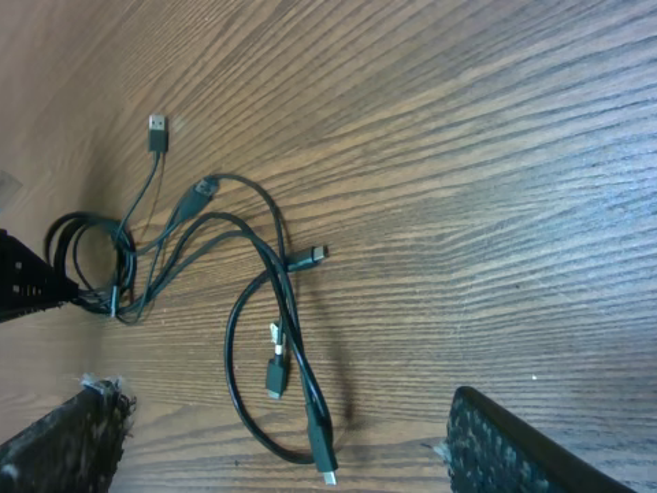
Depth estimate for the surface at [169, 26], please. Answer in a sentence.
It's roughly 37.2 cm from the lens.

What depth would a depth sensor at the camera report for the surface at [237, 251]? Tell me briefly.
Estimated at 31.5 cm.

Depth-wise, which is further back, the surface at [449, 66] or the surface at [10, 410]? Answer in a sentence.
I think the surface at [10, 410].

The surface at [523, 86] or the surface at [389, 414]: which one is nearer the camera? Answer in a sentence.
I'd say the surface at [523, 86].

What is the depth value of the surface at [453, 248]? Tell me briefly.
Close to 21.9 cm.

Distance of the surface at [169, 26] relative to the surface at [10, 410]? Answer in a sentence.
I'd say 61.9 cm.

